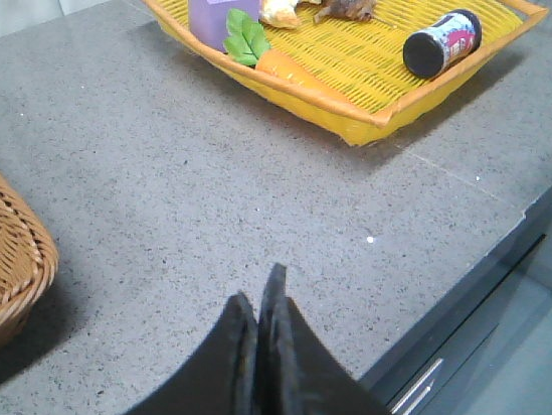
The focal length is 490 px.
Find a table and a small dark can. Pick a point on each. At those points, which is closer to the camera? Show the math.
Table: at (195, 192), depth ≈ 41.9 cm
Small dark can: at (440, 41), depth ≈ 48.1 cm
Depths: 41.9 < 48.1
Closer to the camera: table
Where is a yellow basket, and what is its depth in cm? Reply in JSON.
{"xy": [365, 112], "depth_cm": 37.2}
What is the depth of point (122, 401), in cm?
29.2
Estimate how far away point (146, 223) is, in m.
0.40
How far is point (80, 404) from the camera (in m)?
0.29
